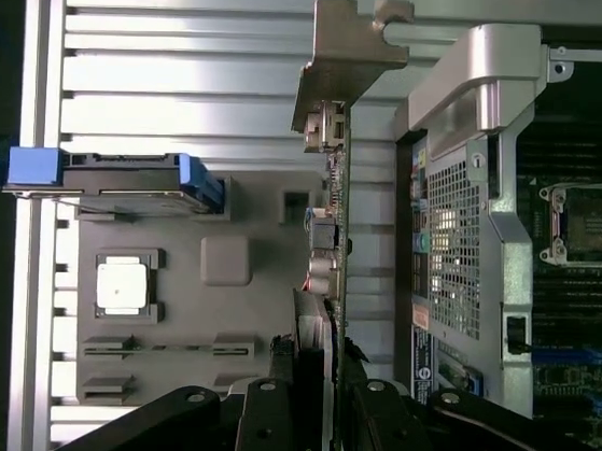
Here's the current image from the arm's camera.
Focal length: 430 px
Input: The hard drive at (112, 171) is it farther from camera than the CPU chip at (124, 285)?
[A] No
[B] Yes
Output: A
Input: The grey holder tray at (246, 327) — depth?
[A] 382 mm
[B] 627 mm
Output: A
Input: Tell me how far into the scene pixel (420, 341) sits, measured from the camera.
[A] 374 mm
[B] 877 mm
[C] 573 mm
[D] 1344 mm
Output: A
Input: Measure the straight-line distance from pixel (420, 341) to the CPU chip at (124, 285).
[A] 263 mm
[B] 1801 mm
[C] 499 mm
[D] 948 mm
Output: A
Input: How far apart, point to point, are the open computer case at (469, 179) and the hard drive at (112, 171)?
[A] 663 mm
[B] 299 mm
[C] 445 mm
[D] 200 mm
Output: D
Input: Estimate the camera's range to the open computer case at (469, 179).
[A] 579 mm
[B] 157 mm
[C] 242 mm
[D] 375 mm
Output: C
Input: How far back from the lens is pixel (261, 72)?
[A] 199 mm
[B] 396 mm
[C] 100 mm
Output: B
